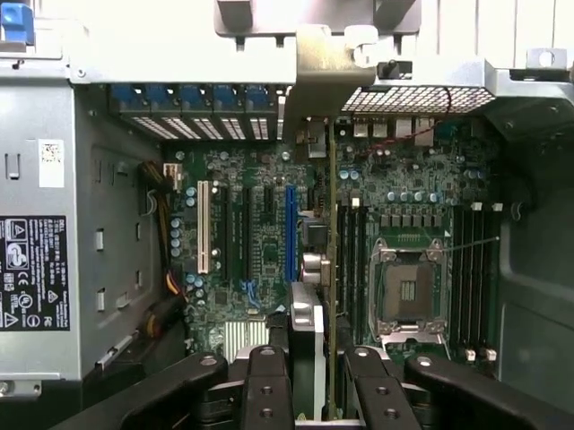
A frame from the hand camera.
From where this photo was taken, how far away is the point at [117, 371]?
It's roughly 21.9 cm from the lens.
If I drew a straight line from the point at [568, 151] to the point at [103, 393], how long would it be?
Close to 36.3 cm.
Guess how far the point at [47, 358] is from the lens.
The point at [47, 358] sits about 19.5 cm away.
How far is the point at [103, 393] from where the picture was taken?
Its depth is about 21.2 cm.
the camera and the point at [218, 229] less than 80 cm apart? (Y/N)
Y
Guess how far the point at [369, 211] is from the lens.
I'd estimate 34.2 cm.
